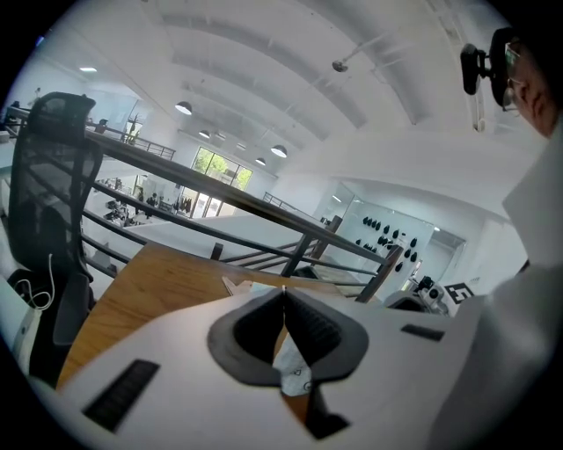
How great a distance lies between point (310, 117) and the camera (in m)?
3.40

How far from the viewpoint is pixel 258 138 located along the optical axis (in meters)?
5.54

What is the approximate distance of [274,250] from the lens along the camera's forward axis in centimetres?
77.7

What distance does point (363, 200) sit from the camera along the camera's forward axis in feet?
14.11

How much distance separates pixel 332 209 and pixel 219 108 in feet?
19.86

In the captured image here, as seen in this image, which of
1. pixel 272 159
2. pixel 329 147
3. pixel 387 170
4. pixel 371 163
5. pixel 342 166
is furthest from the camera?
pixel 272 159

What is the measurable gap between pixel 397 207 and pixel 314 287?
4.20 m

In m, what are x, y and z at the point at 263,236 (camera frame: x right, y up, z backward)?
(-0.330, -0.236, -2.360)

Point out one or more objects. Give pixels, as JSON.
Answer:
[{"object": "pouch", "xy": [290, 361]}]

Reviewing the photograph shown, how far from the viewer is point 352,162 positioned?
280.8 centimetres

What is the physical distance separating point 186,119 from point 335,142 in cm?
695.5

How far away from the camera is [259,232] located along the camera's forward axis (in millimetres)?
2303

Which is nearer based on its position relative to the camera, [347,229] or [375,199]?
[375,199]

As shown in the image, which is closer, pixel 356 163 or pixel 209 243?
pixel 209 243

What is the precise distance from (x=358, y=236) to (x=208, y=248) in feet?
14.19

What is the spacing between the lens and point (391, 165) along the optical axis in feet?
6.25

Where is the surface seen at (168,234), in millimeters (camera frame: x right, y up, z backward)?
(-1876, -173, -1803)

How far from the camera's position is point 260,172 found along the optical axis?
255.79 inches
